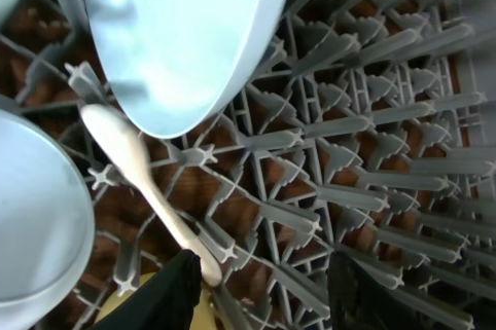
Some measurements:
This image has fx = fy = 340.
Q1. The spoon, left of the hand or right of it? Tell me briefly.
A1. The answer is left.

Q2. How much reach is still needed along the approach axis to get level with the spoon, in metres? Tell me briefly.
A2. 0.102m in the pointing direction.

